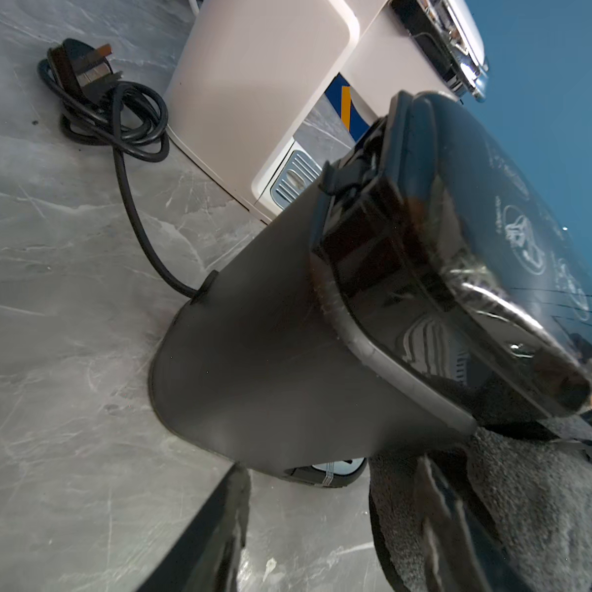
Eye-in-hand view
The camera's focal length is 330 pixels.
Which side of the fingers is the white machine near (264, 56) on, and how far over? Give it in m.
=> Around 0.054 m left.
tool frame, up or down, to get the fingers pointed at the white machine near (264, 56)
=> It's up in the gripper's frame.
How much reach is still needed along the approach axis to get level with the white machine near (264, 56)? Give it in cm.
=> Close to 24.2 cm.
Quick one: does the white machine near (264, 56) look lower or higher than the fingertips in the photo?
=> The white machine near (264, 56) is higher in the photo.
